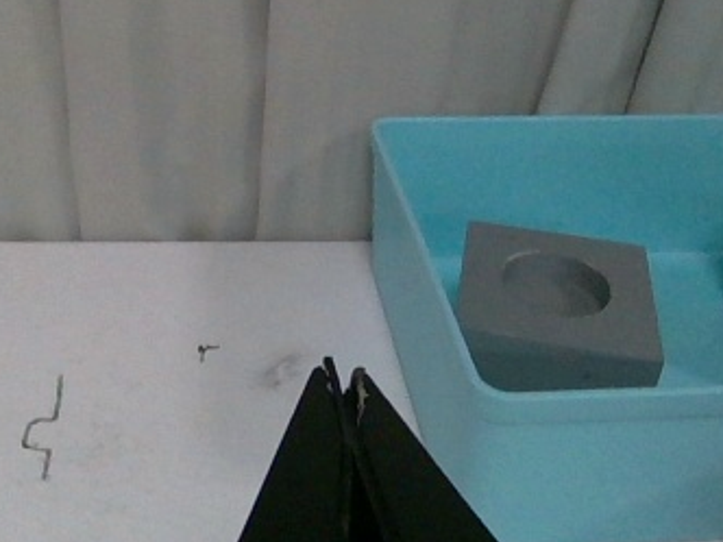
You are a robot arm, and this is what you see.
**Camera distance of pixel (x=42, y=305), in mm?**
510 mm

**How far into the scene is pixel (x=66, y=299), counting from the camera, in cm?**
51.8 cm

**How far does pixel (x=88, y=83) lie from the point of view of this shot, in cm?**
48.1 cm

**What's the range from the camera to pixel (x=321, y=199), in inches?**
22.3 in

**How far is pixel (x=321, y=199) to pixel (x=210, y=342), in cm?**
12.7 cm

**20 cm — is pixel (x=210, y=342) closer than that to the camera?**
No

